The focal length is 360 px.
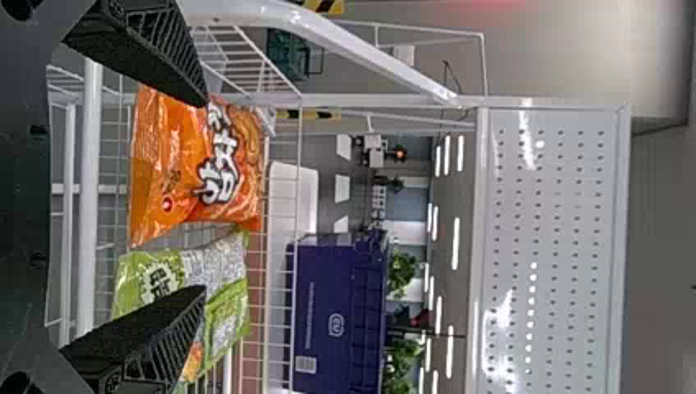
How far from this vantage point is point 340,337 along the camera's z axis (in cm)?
114.9

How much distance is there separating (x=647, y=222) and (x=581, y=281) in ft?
7.562

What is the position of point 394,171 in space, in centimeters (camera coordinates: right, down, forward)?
(108.8, -56.2, 832.7)

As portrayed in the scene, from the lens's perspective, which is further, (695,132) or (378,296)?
(695,132)

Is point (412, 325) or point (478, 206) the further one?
point (412, 325)

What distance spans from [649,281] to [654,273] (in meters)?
0.066

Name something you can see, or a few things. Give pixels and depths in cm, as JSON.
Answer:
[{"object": "orange bag", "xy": [197, 168], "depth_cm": 32.0}]

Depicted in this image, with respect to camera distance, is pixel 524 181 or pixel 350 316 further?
pixel 350 316

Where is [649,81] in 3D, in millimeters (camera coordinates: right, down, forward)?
(1615, -614, 1889)

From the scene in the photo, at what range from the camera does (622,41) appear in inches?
75.45

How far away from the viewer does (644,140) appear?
7.365 ft

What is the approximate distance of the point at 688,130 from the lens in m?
1.927

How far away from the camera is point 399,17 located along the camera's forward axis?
2108 mm

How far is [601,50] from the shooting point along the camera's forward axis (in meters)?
1.929

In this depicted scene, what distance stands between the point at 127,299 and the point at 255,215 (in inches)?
8.45

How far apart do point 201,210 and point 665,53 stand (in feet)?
8.244

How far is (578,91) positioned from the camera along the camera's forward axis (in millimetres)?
1936

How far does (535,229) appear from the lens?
47.4 centimetres
